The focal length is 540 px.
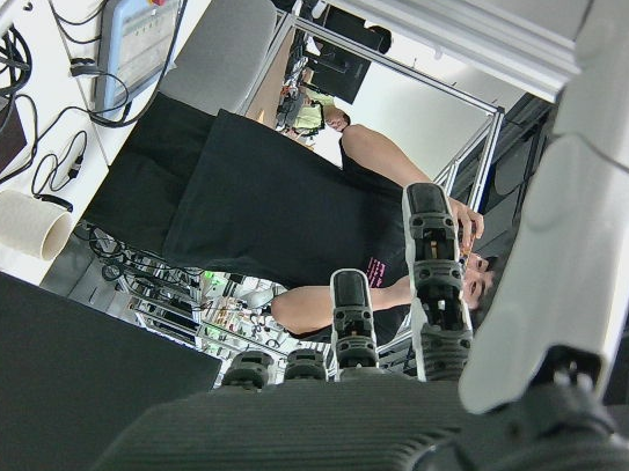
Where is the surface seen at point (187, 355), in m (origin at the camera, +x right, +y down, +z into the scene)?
(-0.120, 0.113, 0.505)

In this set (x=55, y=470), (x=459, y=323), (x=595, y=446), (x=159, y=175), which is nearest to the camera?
(x=595, y=446)

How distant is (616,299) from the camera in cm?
7.5

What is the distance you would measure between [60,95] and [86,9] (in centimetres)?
13.7

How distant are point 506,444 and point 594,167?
4.2 centimetres

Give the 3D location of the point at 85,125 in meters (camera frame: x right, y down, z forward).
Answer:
(-0.414, -0.199, 0.975)

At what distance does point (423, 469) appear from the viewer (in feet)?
0.263

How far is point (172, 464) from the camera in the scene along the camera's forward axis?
0.083m

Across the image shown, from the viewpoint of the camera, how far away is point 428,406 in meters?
0.093

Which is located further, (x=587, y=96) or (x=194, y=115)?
(x=194, y=115)

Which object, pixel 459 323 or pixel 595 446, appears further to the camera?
pixel 459 323

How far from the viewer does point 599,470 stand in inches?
2.62

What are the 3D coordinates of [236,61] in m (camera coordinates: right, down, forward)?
(-0.232, -0.519, 1.615)

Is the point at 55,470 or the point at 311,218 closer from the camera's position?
the point at 55,470

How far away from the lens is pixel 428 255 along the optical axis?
0.198 metres

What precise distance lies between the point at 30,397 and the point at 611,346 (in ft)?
1.734

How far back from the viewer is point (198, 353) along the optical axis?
19.97 inches

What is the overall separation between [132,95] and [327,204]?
1.691 ft

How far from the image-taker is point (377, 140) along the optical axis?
1.337 m

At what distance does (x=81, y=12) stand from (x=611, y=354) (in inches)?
35.43

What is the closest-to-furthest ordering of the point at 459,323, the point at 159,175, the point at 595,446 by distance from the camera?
the point at 595,446 < the point at 459,323 < the point at 159,175

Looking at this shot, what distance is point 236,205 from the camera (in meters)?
1.283

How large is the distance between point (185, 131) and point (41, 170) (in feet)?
1.531
